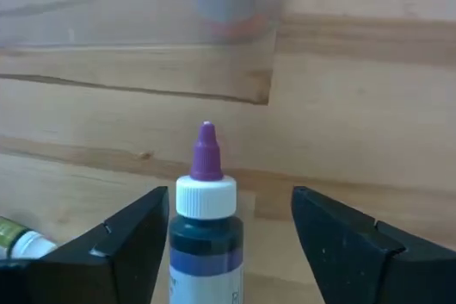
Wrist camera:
Question: Estimate from the photo: is the purple-tipped bottle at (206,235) within 4 cm of the gripper's fingertips in a straight line?
Answer: yes

Question: For reaching the purple-tipped bottle, does the purple cap at (206,171) go up or down in the picture?
Answer: down

Question: Would you say the purple cap at (206,171) is to the left of my fingertips?
Answer: yes

